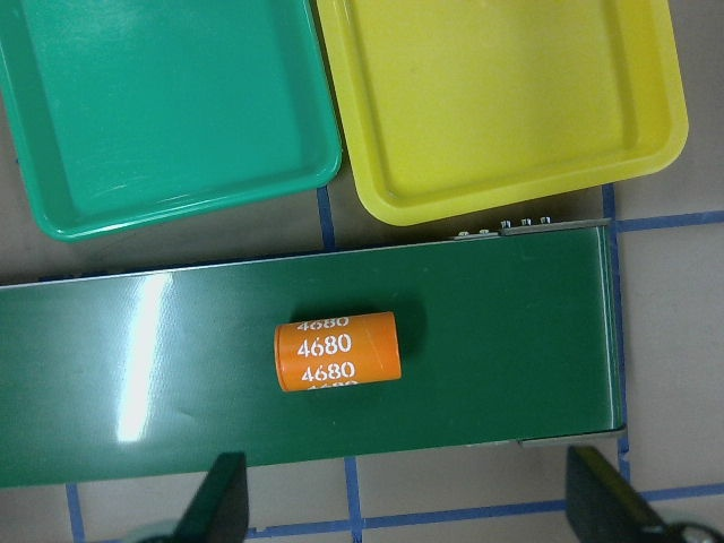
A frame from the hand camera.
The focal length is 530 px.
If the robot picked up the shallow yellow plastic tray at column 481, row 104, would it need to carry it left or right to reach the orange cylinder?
left

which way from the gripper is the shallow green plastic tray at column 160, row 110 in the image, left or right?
left

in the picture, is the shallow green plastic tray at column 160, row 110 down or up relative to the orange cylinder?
up

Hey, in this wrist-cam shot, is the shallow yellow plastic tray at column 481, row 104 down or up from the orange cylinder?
up

